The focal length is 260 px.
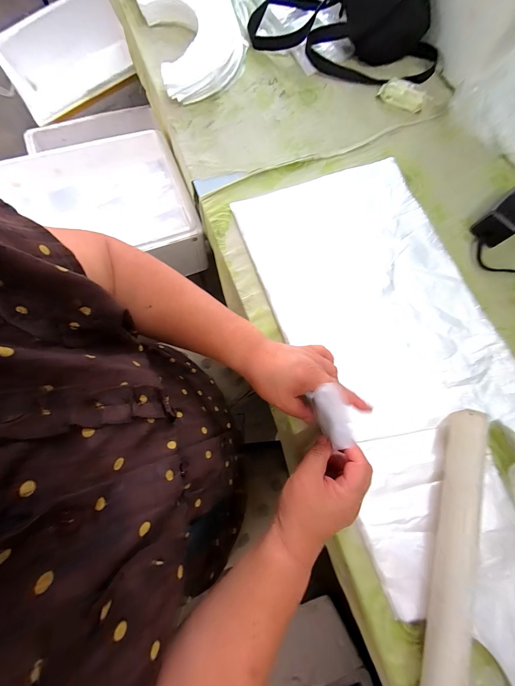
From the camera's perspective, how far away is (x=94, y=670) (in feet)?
0.459

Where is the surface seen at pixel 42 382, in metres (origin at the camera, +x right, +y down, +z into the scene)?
(-0.129, 0.024, 0.156)

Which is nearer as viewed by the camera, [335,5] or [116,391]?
[116,391]

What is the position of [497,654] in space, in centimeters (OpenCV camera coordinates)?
(26.8, 34.9, 28.9)

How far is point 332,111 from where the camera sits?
0.506m

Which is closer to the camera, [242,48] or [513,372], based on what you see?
[513,372]

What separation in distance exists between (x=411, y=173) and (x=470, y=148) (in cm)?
12.7

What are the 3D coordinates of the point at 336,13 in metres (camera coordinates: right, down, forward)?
(0.163, -0.681, 0.533)

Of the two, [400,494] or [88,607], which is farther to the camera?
[400,494]

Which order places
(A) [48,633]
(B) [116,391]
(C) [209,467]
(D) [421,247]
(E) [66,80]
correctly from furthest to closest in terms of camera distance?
(E) [66,80] > (D) [421,247] > (C) [209,467] > (B) [116,391] > (A) [48,633]

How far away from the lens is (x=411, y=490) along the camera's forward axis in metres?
0.340

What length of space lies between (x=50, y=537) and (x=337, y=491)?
238 millimetres

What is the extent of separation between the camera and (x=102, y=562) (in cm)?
14.9

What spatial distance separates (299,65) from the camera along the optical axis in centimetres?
54.4

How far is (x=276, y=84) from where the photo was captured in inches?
20.82

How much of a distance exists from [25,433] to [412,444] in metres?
0.408

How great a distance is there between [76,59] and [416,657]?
213.8 centimetres

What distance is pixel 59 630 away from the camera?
124 millimetres

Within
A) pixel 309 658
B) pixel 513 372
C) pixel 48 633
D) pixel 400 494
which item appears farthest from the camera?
pixel 309 658

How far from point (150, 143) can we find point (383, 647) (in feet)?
3.011

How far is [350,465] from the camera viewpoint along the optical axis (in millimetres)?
282

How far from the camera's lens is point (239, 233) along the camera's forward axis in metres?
0.444

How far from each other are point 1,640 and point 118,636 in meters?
0.064
